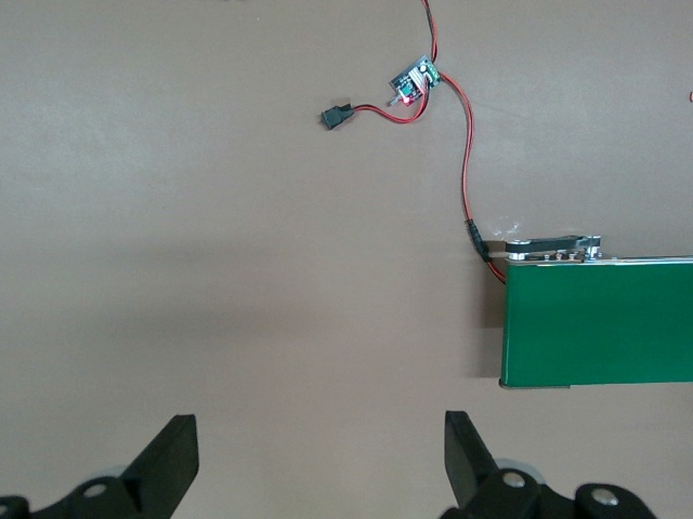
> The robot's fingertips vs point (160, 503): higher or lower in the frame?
The robot's fingertips are higher in the frame.
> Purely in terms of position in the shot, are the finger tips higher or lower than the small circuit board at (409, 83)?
In the shot, the finger tips appear lower than the small circuit board at (409, 83).
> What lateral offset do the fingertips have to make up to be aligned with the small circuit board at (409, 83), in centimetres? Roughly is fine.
Around 8 centimetres right.
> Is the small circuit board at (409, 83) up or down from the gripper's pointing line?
Go up.
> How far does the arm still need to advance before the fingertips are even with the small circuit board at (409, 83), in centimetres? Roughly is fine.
Roughly 35 centimetres ahead of the tips.
